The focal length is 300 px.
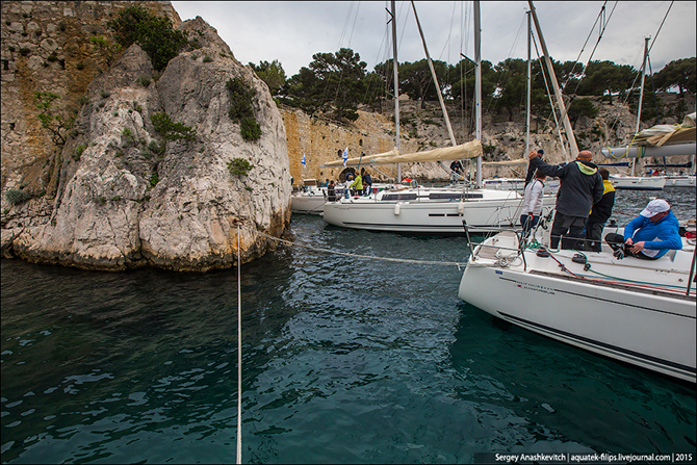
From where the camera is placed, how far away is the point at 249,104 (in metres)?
11.4

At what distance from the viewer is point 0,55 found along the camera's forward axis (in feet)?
41.0

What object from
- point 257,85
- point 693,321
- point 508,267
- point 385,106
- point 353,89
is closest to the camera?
point 693,321

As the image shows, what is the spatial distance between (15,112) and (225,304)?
14.3 m

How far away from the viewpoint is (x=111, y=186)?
940 cm

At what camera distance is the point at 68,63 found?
531 inches

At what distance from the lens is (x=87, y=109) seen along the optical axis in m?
11.2

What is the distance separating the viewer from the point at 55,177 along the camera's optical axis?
11062mm

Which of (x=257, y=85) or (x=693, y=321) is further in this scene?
(x=257, y=85)

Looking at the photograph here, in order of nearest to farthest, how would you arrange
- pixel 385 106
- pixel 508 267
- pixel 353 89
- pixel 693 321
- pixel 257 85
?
1. pixel 693 321
2. pixel 508 267
3. pixel 257 85
4. pixel 353 89
5. pixel 385 106

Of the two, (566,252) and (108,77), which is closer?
(566,252)

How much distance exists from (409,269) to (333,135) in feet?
101

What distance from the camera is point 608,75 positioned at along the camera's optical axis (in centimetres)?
4959

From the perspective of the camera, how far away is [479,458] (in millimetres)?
3145

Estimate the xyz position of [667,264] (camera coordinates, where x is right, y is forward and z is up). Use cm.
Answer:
(507, 469, -51)

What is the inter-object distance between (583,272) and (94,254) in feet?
40.7

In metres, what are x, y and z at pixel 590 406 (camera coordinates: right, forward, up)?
(3.09, 3.77, -2.22)

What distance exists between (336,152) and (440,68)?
37013 millimetres

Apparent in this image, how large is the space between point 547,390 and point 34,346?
8417 millimetres

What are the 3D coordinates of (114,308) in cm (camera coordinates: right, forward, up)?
(-530, 670, -172)

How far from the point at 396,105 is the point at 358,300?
1497 cm

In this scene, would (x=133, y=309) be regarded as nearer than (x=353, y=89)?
Yes

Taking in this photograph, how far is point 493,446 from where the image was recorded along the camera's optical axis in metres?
3.27
